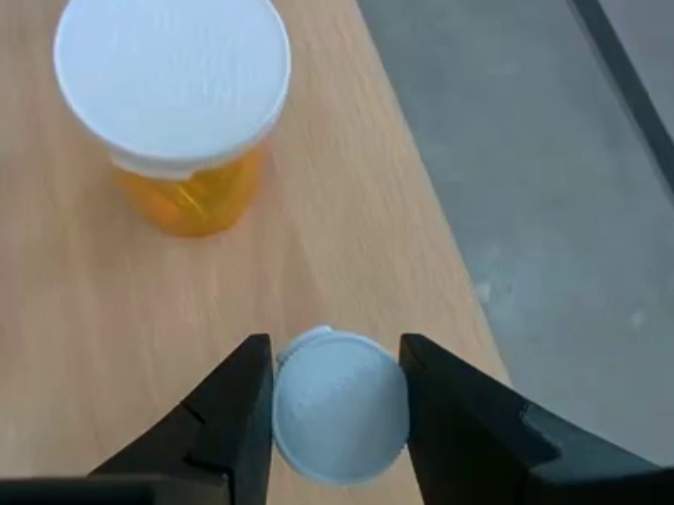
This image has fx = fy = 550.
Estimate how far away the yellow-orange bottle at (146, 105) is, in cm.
10.1
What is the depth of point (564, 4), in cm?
142.2
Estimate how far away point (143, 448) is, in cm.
6.3
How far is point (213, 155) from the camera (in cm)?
10.2
